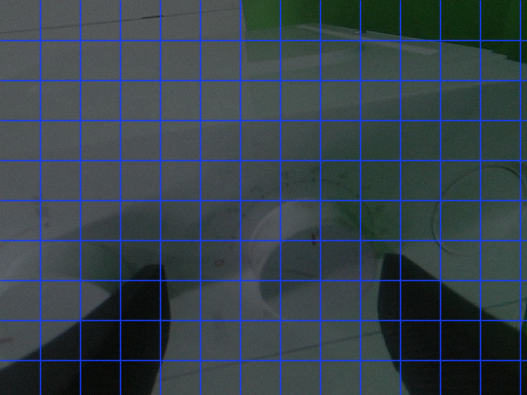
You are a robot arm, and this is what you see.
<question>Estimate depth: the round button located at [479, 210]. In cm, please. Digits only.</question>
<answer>14.0</answer>
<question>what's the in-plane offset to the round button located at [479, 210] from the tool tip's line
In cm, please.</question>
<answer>right 7.3; up 1.4</answer>
